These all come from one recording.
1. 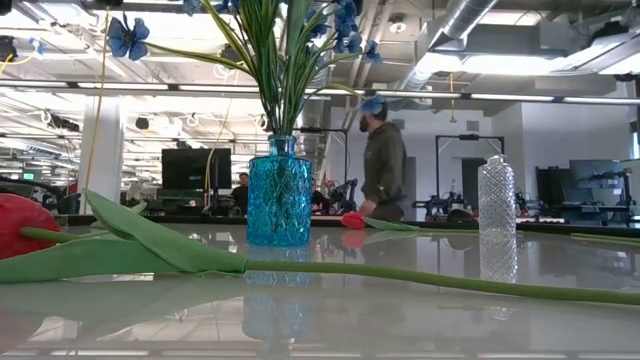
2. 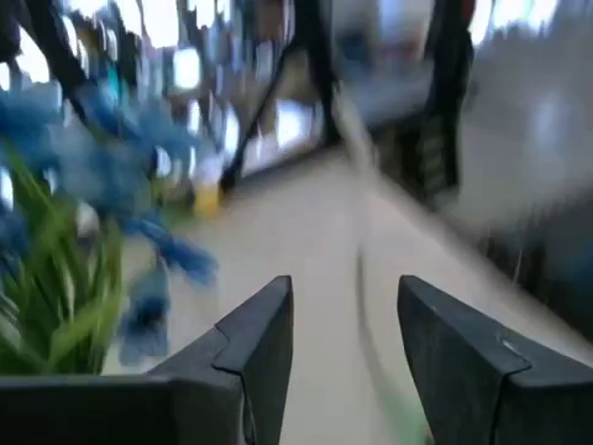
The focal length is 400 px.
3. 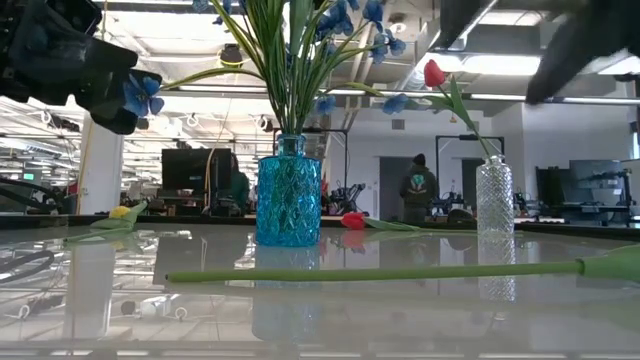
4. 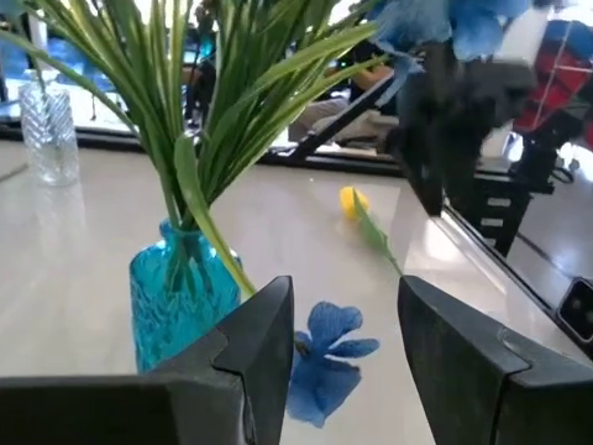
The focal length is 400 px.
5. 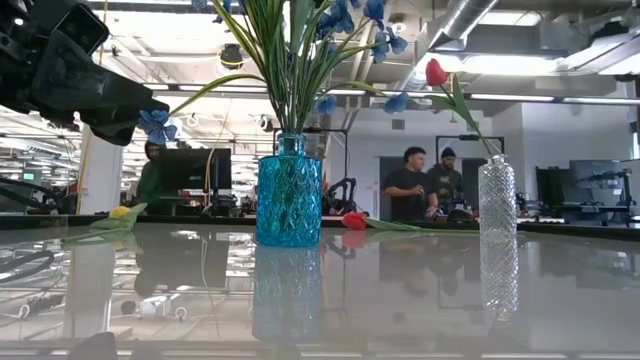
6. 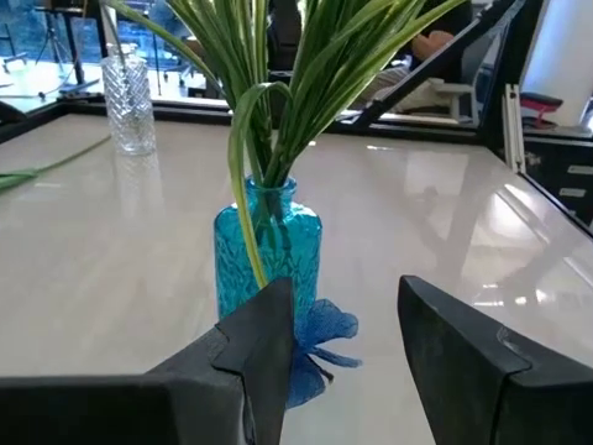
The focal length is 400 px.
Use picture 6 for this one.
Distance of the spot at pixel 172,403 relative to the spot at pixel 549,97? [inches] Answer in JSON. {"value_in": 166.6}
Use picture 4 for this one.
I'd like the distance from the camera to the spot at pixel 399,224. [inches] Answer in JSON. {"value_in": 21.6}
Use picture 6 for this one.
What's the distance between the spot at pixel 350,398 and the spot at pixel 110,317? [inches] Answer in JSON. {"value_in": 6.8}
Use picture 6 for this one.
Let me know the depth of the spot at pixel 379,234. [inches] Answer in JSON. {"value_in": 16.2}
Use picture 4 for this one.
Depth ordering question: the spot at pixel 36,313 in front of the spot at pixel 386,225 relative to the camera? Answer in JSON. {"value": true}
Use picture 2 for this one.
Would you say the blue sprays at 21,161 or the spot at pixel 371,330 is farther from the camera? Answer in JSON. {"value": "spot at pixel 371,330"}
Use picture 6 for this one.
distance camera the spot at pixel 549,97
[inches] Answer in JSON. {"value_in": 135.6}
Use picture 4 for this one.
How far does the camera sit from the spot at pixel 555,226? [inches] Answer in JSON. {"value_in": 118.2}
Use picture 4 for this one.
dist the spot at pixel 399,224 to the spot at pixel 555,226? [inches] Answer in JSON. {"value_in": 121.1}
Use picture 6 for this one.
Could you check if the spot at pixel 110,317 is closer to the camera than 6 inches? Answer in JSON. {"value": false}
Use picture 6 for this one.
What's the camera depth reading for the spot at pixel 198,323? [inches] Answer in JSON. {"value_in": 11.2}
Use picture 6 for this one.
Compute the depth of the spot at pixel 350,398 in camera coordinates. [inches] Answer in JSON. {"value_in": 9.3}
